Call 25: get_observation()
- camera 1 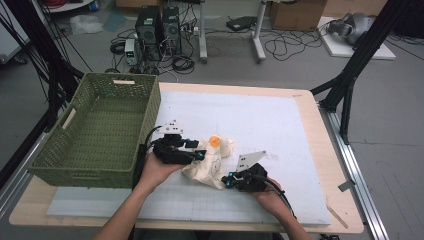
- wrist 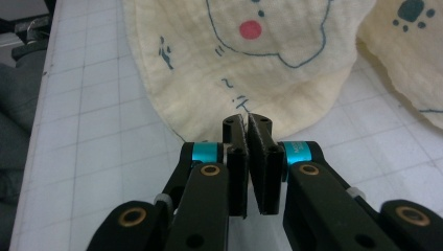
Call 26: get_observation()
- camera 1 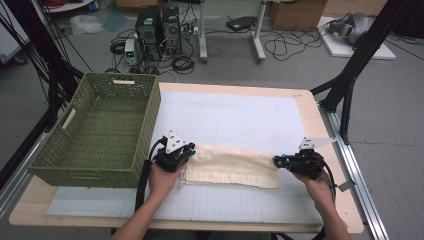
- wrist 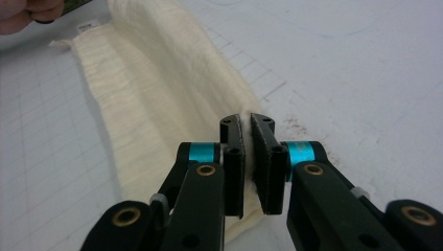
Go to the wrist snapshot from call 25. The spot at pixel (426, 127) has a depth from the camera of 110 mm.
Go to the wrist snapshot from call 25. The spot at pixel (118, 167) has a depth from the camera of 113 mm.
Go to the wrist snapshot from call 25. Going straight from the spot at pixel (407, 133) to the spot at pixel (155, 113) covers 128 mm.
